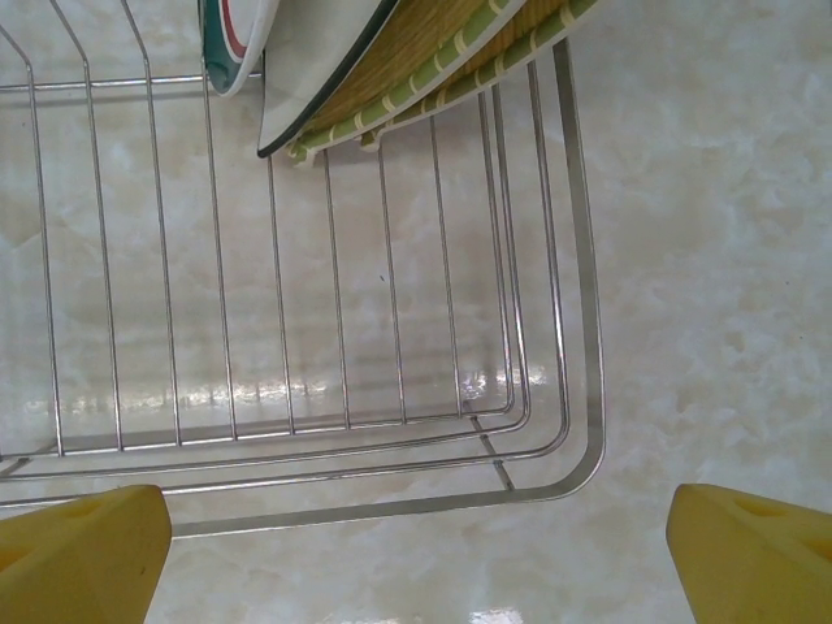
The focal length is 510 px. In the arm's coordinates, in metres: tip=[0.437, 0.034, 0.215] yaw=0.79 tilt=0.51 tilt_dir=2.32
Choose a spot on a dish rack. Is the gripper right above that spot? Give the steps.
Dish rack: pixel (382, 393)
Spot straight below the gripper: (408, 400)
Offset right in the image: about -0.015 m
Offset up in the image: about 0.005 m
Image right, in the arm's axes = (cos(yaw), sin(yaw)) = (cos(0.79), sin(0.79)) = (0.704, 0.710)
Image up, in the arm's axes = (-sin(yaw), cos(yaw)) = (-0.710, 0.704)
Move = offset right * image right + offset up * image up = -0.015 * (0.704, 0.710) + 0.005 * (-0.710, 0.704) = (-0.014, -0.007) m
New position = tip + move = (0.437, 0.034) + (-0.014, -0.007) = (0.423, 0.027) m
Length of the move = sqrt((-0.014)^2 + (-0.007)^2) = 0.016 m
Lined up (within 0.02 m)? 0.016 < 0.02, so yes
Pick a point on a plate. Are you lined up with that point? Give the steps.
Plate: pixel (224, 33)
Spot straight below the gripper: (408, 400)
Offset right in the image: about -0.092 m
Offset up in the image: about 0.186 m
Image right, in the arm's axes = (cos(yaw), sin(yaw)) = (cos(0.79), sin(0.79)) = (0.704, 0.710)
Image up, in the arm's axes = (-sin(yaw), cos(yaw)) = (-0.710, 0.704)
Move = offset right * image right + offset up * image up = -0.092 * (0.704, 0.710) + 0.186 * (-0.710, 0.704) = (-0.197, 0.066) m
New position = tip + move = (0.437, 0.034) + (-0.197, 0.066) = (0.240, 0.100) m
Length of the move = sqrt((-0.197)^2 + 0.066^2) = 0.208 m
Lined up (within 0.02 m)? 0.208 >= 0.02, so no
